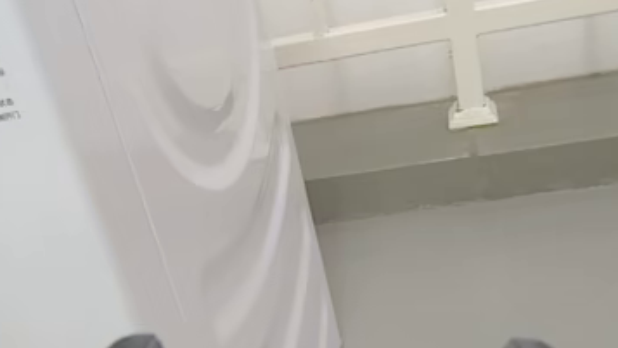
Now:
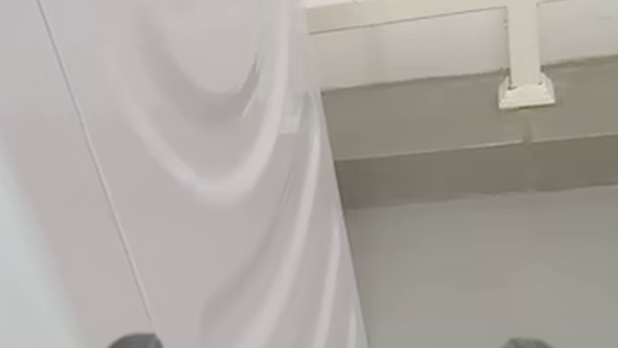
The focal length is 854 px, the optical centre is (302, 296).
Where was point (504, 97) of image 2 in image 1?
[453, 119]
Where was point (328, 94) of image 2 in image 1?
[297, 123]
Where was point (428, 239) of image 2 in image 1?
[392, 245]
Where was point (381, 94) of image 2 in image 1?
[344, 122]
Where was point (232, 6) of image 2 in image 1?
[216, 37]
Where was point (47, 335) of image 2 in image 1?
[95, 271]
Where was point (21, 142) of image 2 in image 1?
[78, 129]
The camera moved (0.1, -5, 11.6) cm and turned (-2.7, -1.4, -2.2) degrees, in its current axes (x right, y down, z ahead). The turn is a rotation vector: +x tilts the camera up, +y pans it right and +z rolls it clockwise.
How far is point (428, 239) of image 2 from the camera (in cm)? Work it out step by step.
In image 1: (392, 245)
Lens distortion: small
Without the rotation = (392, 245) rotated by (2.7, 1.4, 2.2) degrees = (416, 208)
Disparity in y = 208 - 239 = -31 px
Pixels from centre = 208 - 296 = -88 px
Depth = (focal length * move down - pixels from centre * move ahead) / disparity = (854 * (-5) - (-88) * 11.6) / (-31) = (-4270 - (-1020.8)) / (-31) = -3249.2 / (-31) = 104.8 cm
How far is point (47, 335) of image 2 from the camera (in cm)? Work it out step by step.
In image 1: (95, 271)
Lens distortion: small
Without the rotation = (95, 271) rotated by (2.7, 1.4, 2.2) degrees = (118, 223)
Disparity in y = 223 - 335 = -112 px
Pixels from centre = 223 - 296 = -73 px
Depth = (focal length * move down - pixels from centre * move ahead) / disparity = (854 * (-5) - (-73) * 11.6) / (-112) = (-4270 - (-846.8)) / (-112) = -3423.2 / (-112) = 30.6 cm
